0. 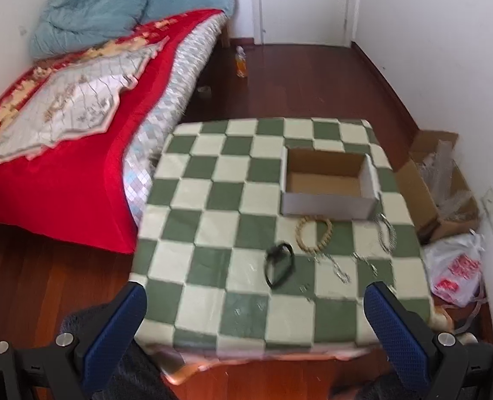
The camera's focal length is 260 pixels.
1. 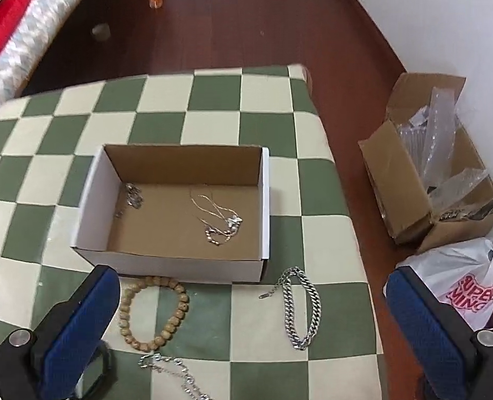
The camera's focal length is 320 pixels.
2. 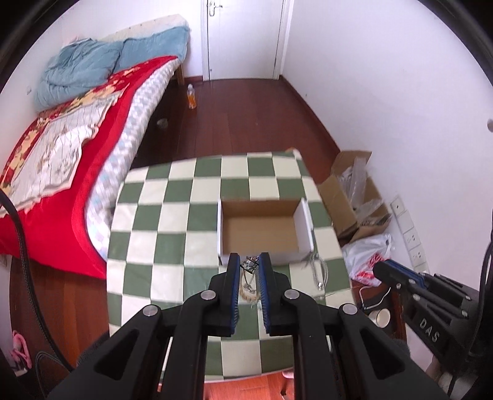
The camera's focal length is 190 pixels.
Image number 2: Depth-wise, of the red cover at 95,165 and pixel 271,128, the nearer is the red cover at 95,165.
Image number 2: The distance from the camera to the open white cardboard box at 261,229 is 0.420 meters.
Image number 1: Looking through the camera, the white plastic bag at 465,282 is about 0.544 meters away.
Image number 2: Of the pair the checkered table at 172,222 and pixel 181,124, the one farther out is pixel 181,124.
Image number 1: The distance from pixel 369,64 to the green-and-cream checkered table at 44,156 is 1.206 meters.
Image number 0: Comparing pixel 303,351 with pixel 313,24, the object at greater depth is pixel 313,24.
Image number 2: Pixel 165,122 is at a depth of 1.262 meters.
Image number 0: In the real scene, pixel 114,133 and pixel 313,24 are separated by 2.136 meters, point to point.
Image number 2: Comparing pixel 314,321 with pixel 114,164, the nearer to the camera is pixel 314,321.
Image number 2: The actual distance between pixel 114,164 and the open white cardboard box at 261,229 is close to 0.512 meters.
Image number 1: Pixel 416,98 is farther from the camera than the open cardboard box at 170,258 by 0.477 meters.
